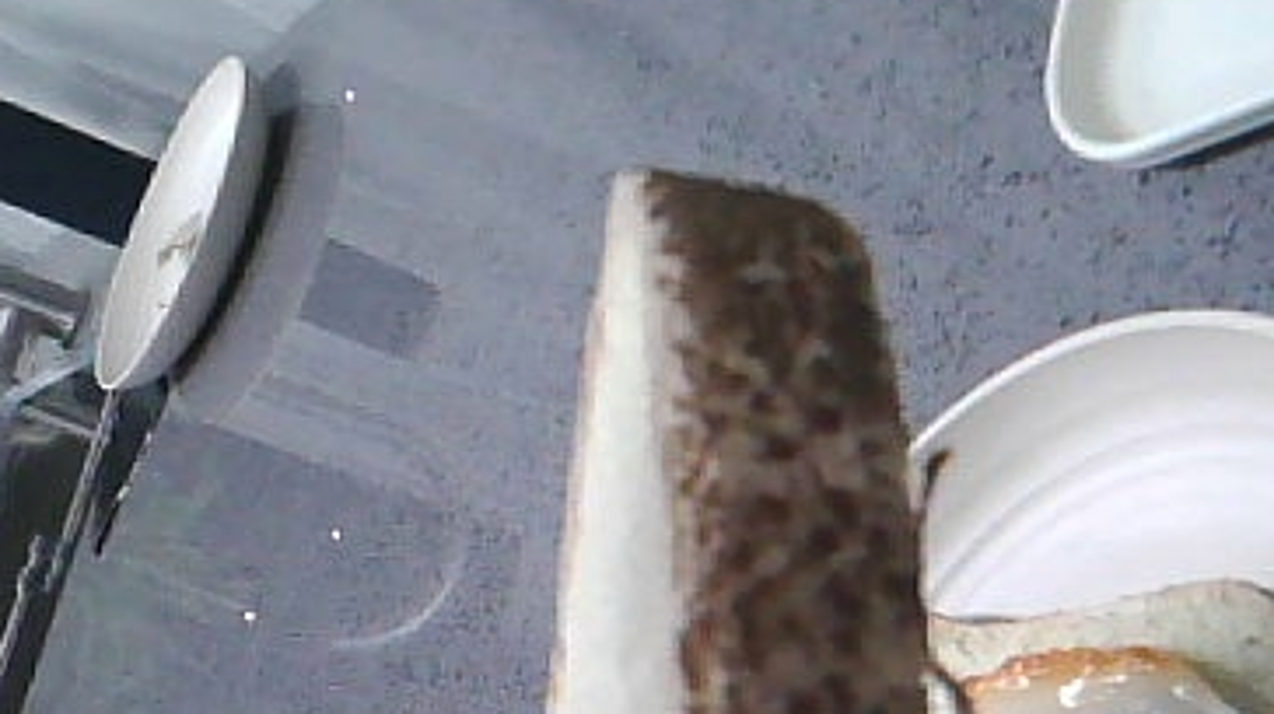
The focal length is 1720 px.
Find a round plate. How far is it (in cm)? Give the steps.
Position in the image: (204, 222)
Endpoints: (130, 385), (244, 73)
Size in the image = √((244 − 130)² + (385 − 73)²) = 332 px
Physical size ≈ 19.5 cm
Depth = focal length × physical size ÷ size in the image = 1720 × 19.5 ÷ 332 = 101.0 cm
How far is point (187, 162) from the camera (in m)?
1.09
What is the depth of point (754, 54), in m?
0.50
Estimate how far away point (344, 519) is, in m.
0.66
